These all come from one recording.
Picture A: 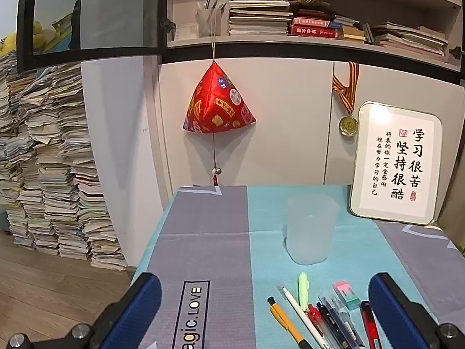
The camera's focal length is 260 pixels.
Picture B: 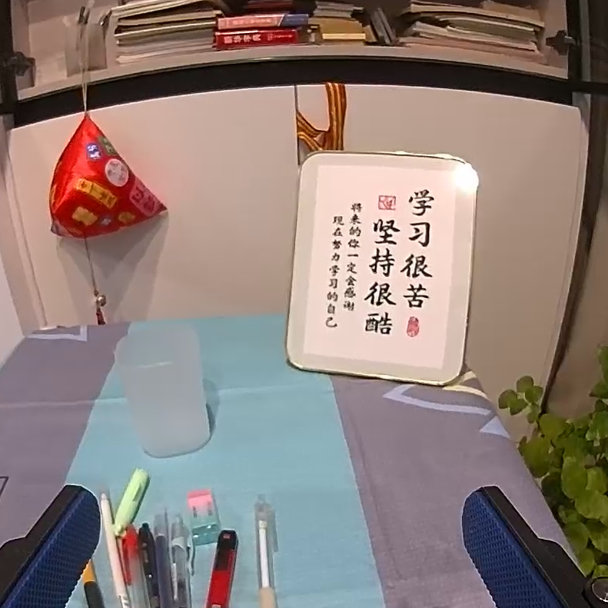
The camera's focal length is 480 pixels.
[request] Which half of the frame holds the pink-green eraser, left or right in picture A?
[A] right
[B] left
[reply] A
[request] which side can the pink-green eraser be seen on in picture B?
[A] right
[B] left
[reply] B
